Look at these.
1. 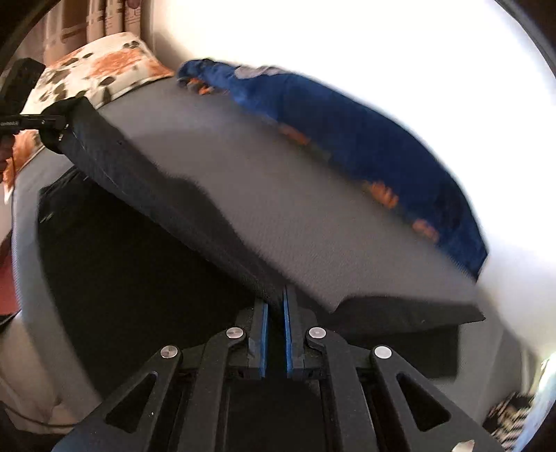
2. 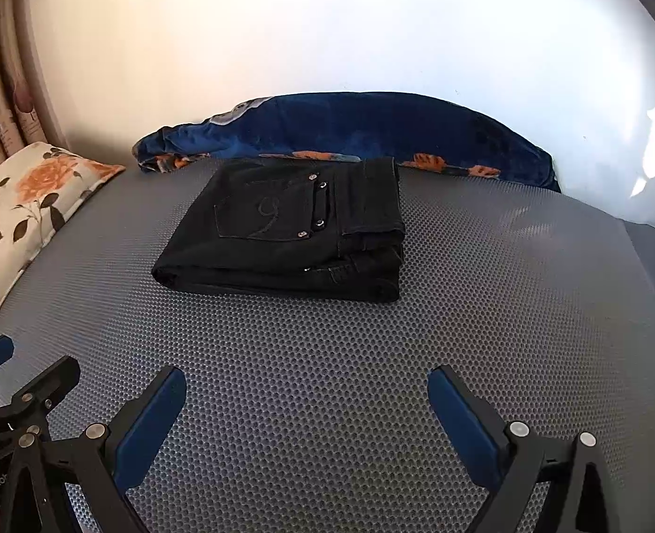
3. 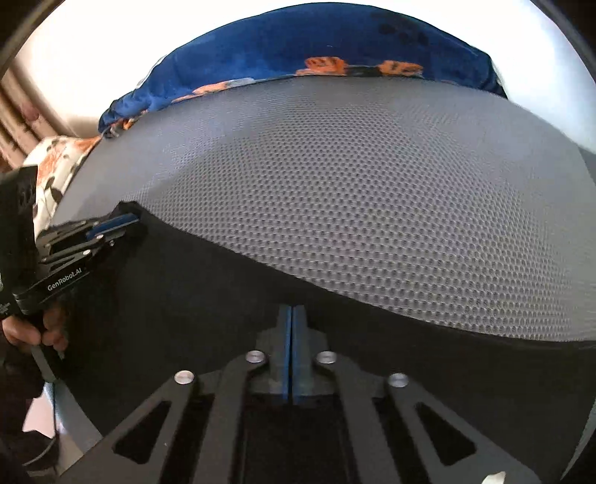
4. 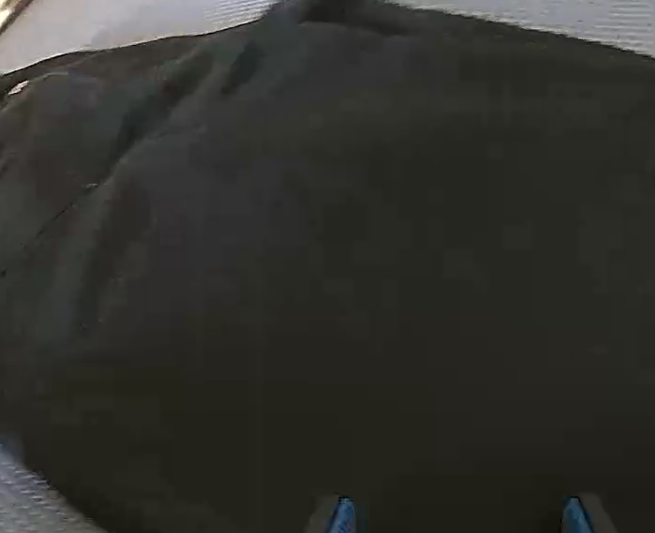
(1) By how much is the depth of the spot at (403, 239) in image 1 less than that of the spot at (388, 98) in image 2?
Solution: 4 in
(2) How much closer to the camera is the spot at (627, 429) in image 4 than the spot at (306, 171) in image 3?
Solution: 2 in
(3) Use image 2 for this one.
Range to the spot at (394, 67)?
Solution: 16 in
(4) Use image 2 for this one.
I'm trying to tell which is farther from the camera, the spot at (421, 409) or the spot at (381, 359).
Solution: the spot at (381, 359)
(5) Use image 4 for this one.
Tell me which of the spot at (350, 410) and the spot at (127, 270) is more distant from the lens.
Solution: the spot at (127, 270)
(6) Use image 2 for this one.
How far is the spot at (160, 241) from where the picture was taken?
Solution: 14 in
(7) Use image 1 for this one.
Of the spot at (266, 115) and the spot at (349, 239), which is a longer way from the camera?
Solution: the spot at (266, 115)
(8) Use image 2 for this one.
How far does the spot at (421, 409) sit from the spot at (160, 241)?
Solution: 15 in
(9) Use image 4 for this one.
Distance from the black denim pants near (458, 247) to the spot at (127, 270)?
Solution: 5 in
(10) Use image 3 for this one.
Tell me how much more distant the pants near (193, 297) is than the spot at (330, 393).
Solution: 3 in
